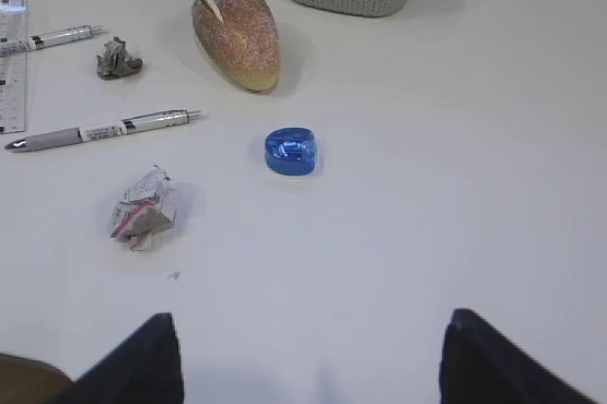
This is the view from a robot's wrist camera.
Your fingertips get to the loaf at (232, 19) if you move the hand 6 cm to the left, 4 cm up and 37 cm forward.
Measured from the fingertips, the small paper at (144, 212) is 26 cm away.
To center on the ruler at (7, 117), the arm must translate left.
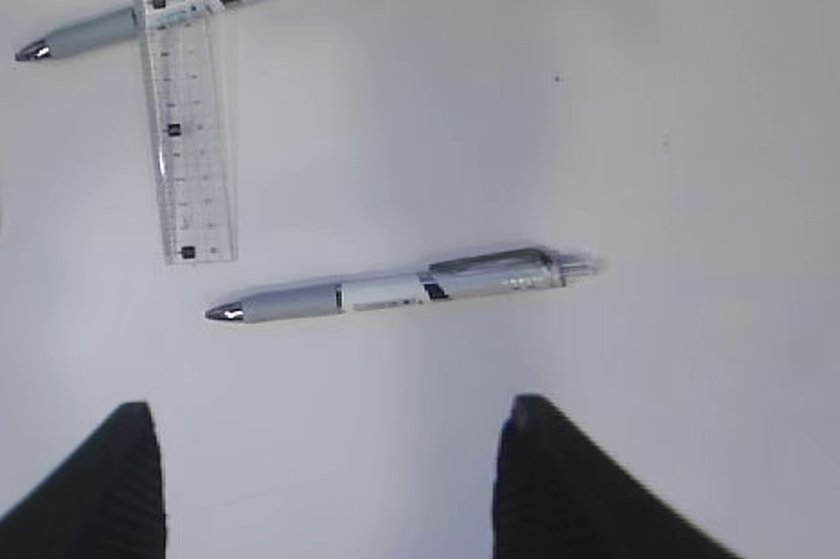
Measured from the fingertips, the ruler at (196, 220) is 24 cm away.
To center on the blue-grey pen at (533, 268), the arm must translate right.
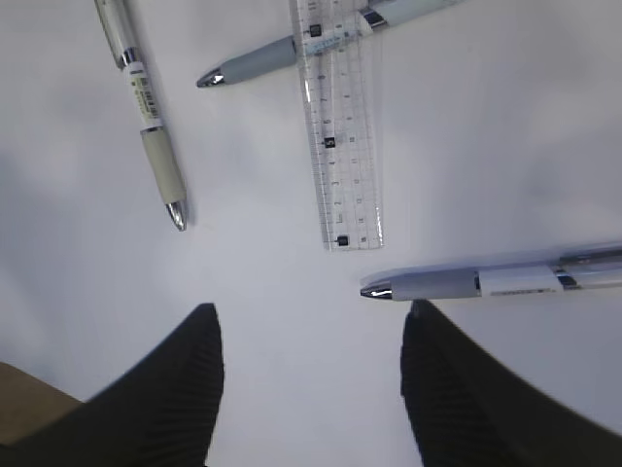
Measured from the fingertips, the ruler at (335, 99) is 13 cm away.
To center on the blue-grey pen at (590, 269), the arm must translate right.
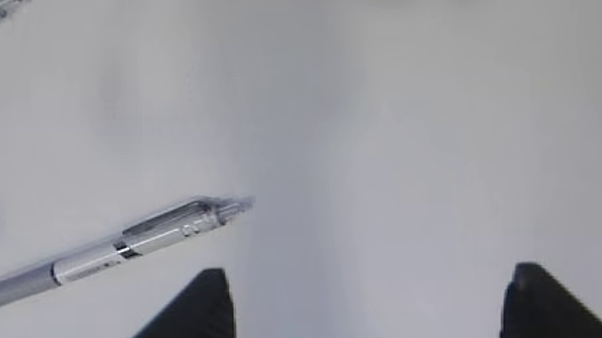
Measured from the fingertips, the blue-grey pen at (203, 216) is 23 cm away.
